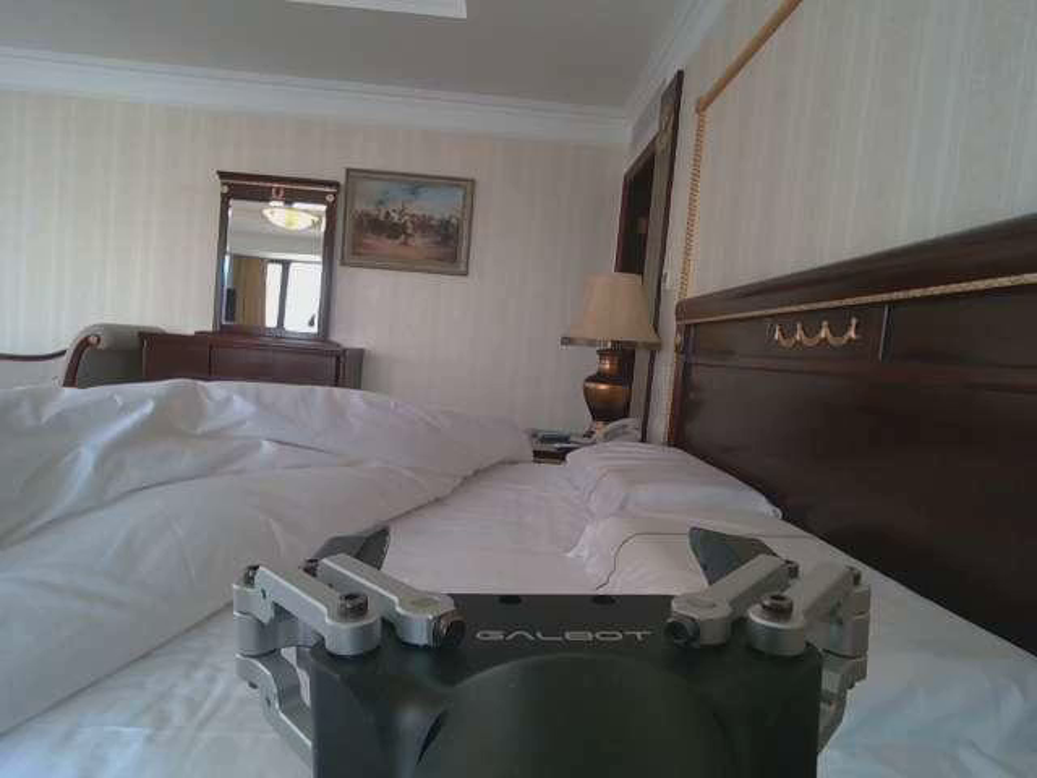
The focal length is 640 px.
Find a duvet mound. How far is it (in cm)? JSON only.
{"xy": [146, 490], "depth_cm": 86.2}
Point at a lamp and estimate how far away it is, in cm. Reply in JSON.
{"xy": [613, 323], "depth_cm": 258.7}
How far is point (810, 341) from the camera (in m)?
1.327
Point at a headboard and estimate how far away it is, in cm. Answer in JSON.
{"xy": [862, 389], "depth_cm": 114.3}
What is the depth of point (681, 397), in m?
2.215
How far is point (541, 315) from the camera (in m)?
3.962
